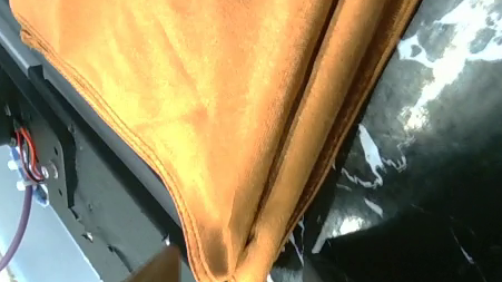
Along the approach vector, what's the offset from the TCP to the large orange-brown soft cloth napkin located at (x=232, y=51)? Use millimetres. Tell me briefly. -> I'd say 38 mm.
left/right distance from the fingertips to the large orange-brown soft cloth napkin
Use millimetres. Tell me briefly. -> Probably 2 mm to the left.
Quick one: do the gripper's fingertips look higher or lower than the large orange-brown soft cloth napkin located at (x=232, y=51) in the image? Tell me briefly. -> In the image, the gripper's fingertips appear lower than the large orange-brown soft cloth napkin located at (x=232, y=51).
